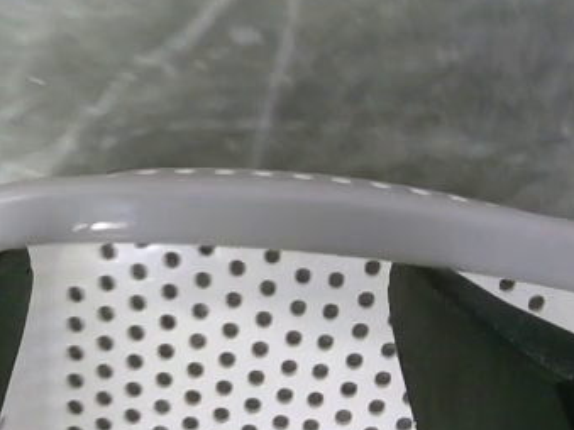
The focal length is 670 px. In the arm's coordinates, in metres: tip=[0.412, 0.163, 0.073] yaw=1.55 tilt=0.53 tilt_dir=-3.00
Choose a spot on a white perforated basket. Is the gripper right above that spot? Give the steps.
White perforated basket: at (205, 427)
Going straight down, the gripper lands at: (231, 171)
Gap right in the picture ≈ -0.007 m
Gap up in the picture ≈ -0.084 m
Picture right, in the arm's axes = (cos(yaw), sin(yaw)) = (cos(1.55), sin(1.55)) = (0.021, 1.000)
Picture up, in the arm's axes = (-sin(yaw), cos(yaw)) = (-1.000, 0.021)
Move = gap right × picture right + gap up × picture up = -0.007 × (0.021, 1.000) + (-0.084) × (-1.000, 0.021) = (0.084, -0.009) m
Target = tip + move = (0.412, 0.163) + (0.084, -0.009) = (0.496, 0.154) m
Length of the move = √(0.084² + (-0.009)²) = 0.084 m
Lined up (within 0.02 m)? 0.084 ≥ 0.02, so no
